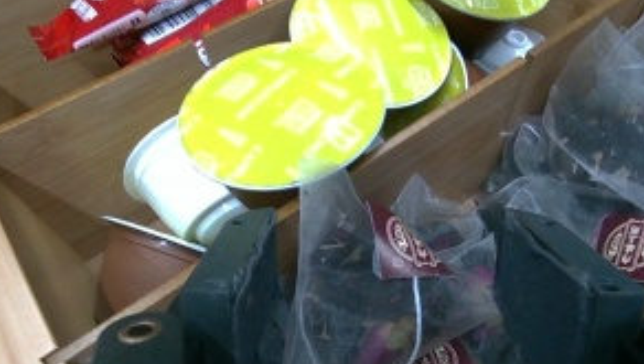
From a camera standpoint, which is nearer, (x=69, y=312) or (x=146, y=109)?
(x=69, y=312)

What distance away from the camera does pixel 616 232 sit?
4.85 inches

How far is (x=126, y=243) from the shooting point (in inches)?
5.23

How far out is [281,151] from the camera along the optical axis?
0.11 metres

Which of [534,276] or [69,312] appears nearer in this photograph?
[534,276]

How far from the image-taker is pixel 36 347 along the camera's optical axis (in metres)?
0.10

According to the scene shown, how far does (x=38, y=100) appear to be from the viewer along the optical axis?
203mm

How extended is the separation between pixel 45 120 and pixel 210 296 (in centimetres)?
9.9

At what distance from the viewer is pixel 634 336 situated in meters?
0.06

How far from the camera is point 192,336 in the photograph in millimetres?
67

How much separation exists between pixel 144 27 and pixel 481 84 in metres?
0.11

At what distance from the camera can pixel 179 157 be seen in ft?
0.48

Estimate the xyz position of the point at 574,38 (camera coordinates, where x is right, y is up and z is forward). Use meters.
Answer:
(0.078, 0.044, 0.147)

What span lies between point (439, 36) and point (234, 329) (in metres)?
0.13

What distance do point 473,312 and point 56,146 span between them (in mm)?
124

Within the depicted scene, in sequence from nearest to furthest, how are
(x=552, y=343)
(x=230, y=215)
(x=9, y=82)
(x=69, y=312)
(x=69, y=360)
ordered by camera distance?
(x=552, y=343) < (x=69, y=360) < (x=69, y=312) < (x=230, y=215) < (x=9, y=82)

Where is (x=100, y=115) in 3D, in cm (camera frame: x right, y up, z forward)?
(-6.5, 1.9, 14.5)
